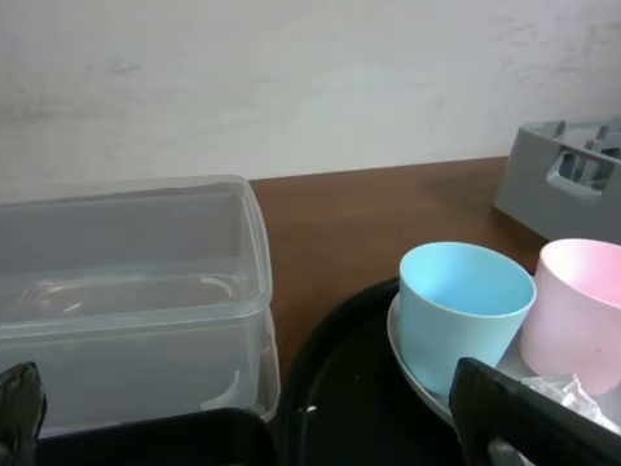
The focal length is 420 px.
The lateral correction needed for the blue cup at (466, 289) is to the right.
The pink cup at (593, 325) lies roughly 25 centimeters from the fingertips.
Along where the gripper points, the separation between its tips and the blue cup at (466, 289) is 18 centimeters.
